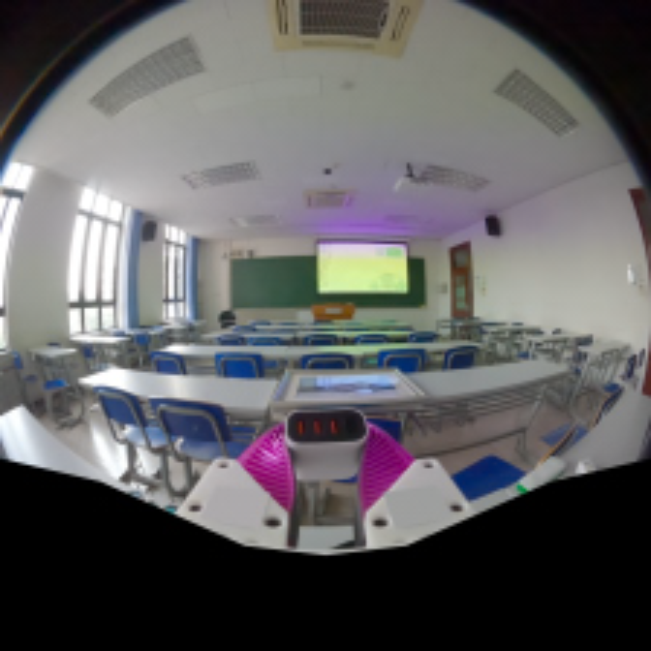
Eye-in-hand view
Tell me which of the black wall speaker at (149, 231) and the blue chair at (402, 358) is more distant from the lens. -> the black wall speaker
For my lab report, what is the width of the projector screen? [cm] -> 134.8 centimeters
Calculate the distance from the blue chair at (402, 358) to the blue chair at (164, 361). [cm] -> 184.8 centimeters
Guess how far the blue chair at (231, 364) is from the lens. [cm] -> 183.4 centimeters
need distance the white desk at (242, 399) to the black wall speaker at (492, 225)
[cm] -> 541.5 centimeters
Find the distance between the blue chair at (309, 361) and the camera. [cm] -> 171.3 centimeters
